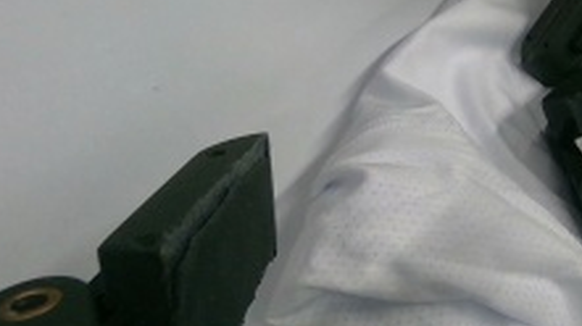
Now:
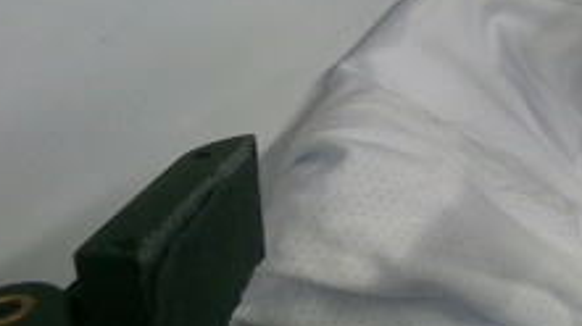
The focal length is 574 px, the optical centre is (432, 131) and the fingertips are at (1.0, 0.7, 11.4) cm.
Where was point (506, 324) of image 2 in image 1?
[519, 319]
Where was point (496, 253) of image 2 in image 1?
[504, 250]
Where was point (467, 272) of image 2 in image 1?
[478, 270]
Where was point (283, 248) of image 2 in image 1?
[314, 263]
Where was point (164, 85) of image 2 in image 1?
[208, 124]
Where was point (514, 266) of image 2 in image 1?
[522, 262]
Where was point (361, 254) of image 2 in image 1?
[382, 263]
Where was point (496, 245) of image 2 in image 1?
[504, 243]
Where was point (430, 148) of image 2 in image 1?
[442, 160]
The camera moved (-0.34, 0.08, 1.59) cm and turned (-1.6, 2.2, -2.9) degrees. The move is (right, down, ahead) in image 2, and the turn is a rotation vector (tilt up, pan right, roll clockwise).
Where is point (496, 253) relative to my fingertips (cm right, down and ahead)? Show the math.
In image 1: (504, 250)
Lens distortion: small
Without the rotation = (504, 250) rotated by (1.6, -2.2, 2.9) degrees = (476, 236)
Disparity in x = 476 - 496 = -20 px
Pixels from centre = 476 - 432 = 44 px
Depth = (focal length * move right - pixels from centre * move ahead) / disparity = (574 * (-0.34) - 44 * 1.59) / (-20) = (-195.16 - 69.96) / (-20) = -265.12 / (-20) = 13.3 cm
Right of the camera = (x - centre x) * depth / focal length = (496 - 432) * 13.3 / 574 = 1.5 cm
Down from the camera = (y - centre y) * depth / focal length = (253 - 131) * 13.3 / 574 = 2.8 cm
From the fingertips = (right, down, depth) - fingertips = (1.5, 2.8, 13.3) - (1.0, 0.7, 11.4) = (0.5, 2.1, 1.9) cm
Between the fingers? no
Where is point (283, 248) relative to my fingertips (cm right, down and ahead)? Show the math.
In image 1: (314, 263)
Lens distortion: small
Without the rotation = (314, 263) rotated by (1.6, -2.2, 2.9) degrees = (285, 241)
Disparity in y = 241 - 248 = -7 px, too small to triangulate
Depth by eye ≈ 12.8 cm
Right of the camera = (x - centre x) * depth / focal length = (283 - 432) * 12.8 / 574 = -3.3 cm
Down from the camera = (y - centre y) * depth / focal length = (248 - 131) * 12.8 / 574 = 2.6 cm
From the fingertips = (right, down, depth) - fingertips = (-3.3, 2.6, 12.8) - (1.0, 0.7, 11.4) = (-4.3, 1.9, 1.4) cm
Between the fingers? no
